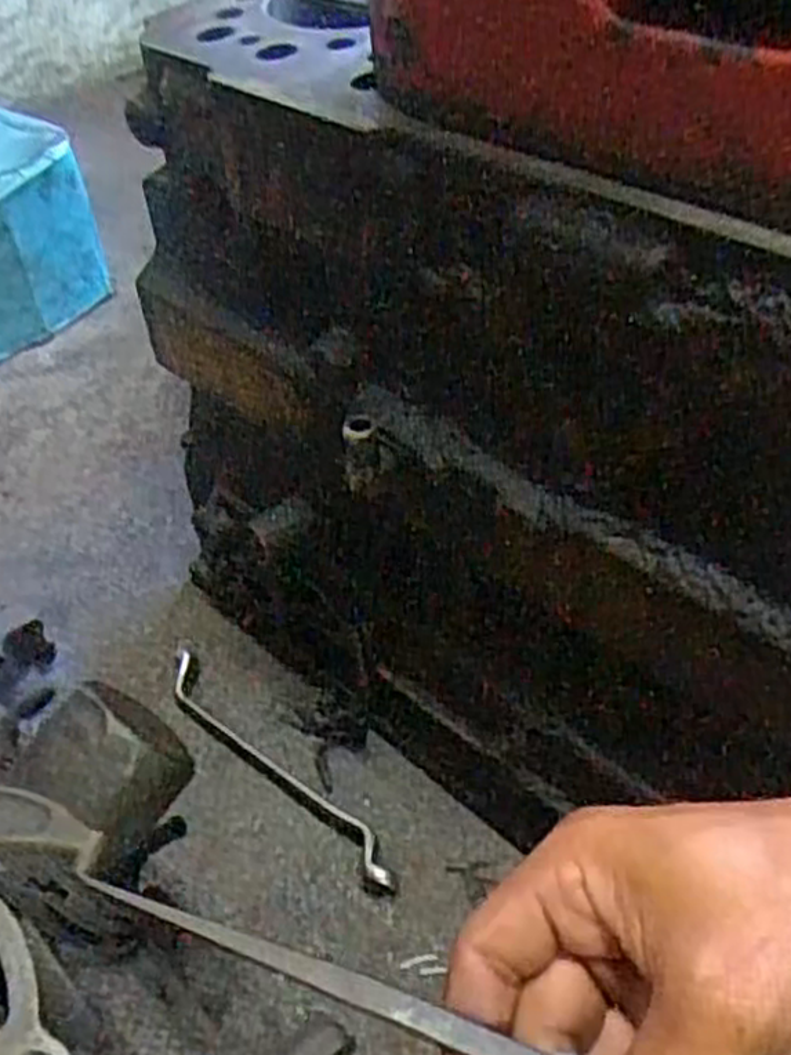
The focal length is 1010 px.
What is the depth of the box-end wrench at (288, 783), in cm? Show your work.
Edges: (175, 669), (398, 888)
Real span across the line of sight ≈ 19.9 cm
Apparent span = √((398 - 175)² + (888 - 669)²) = 313 px
Depth = focal length × real span / apparent span = 1010 × 19.9 / 313 = 64.2 cm
